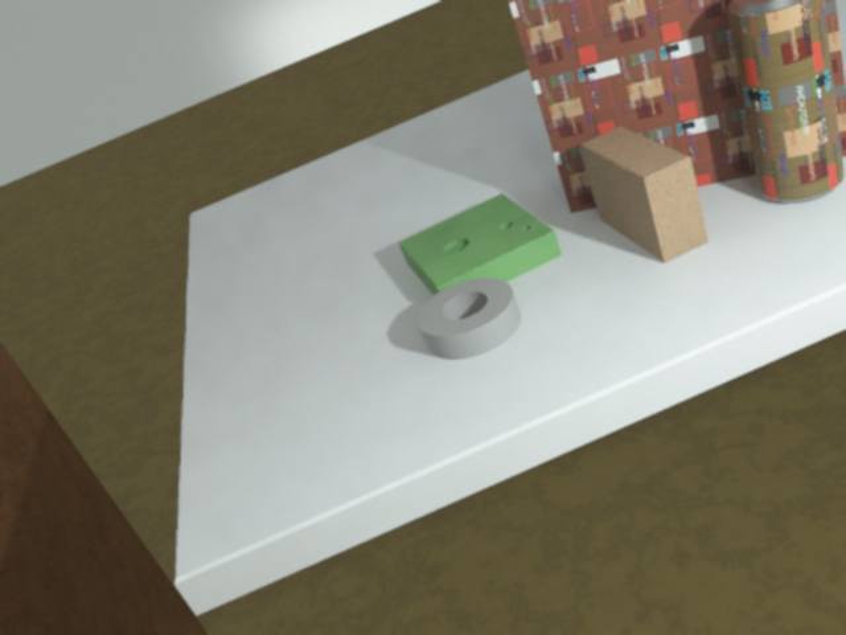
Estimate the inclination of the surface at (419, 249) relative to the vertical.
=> 90°
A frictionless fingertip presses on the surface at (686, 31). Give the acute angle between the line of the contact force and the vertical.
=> 90°
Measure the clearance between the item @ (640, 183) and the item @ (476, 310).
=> 4 inches
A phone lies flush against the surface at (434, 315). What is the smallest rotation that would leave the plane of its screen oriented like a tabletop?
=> 1°
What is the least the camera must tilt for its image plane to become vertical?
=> 29°
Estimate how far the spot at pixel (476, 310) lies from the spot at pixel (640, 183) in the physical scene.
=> 5 inches
